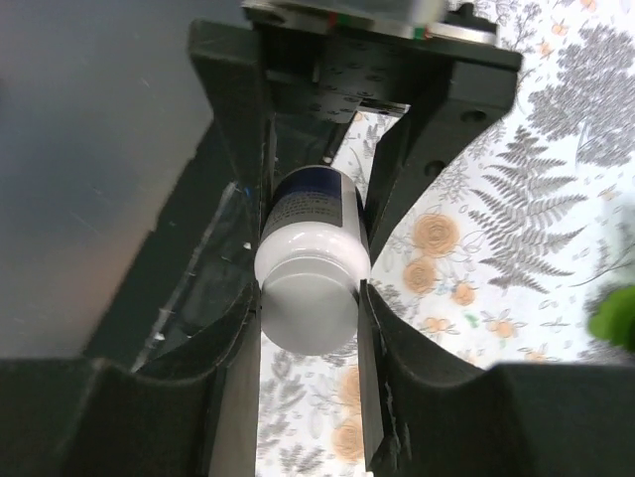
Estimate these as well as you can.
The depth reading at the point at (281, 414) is 7 centimetres.
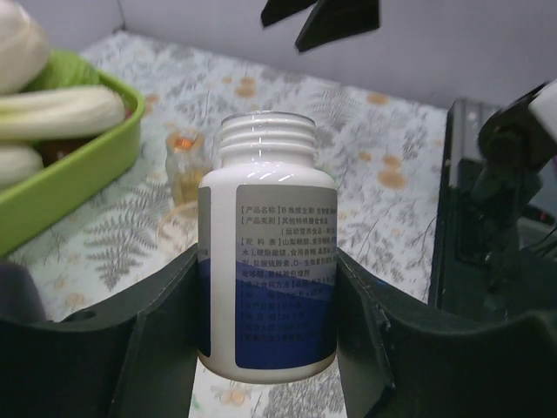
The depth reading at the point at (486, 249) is 39 centimetres.
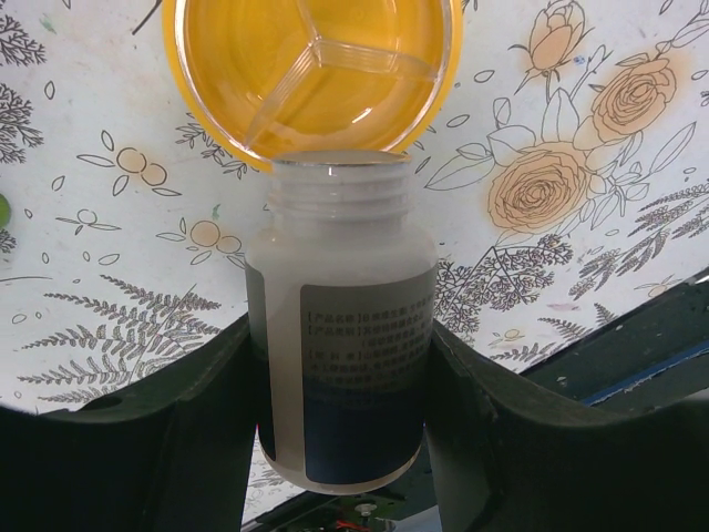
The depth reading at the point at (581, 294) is 21 centimetres.
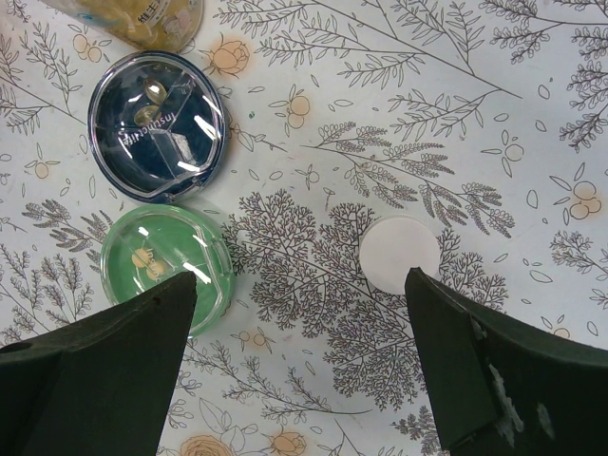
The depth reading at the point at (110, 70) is 18 centimetres.
